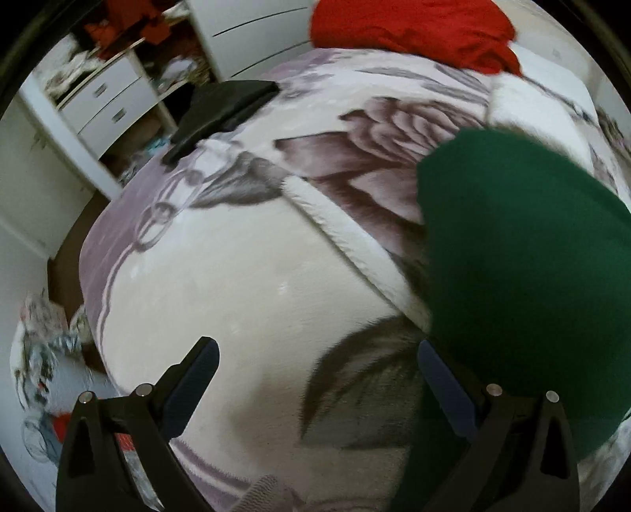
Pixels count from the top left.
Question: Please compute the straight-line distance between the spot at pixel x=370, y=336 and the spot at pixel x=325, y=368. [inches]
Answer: Approximately 1.9 in.

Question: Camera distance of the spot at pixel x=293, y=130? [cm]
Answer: Approximately 36.2 cm.

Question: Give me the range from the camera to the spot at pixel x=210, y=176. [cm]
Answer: Approximately 35.1 cm.

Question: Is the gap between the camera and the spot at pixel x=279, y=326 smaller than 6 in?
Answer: No.

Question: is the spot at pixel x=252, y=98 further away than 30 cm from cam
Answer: Yes.

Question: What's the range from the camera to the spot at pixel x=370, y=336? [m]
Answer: Approximately 0.202 m.

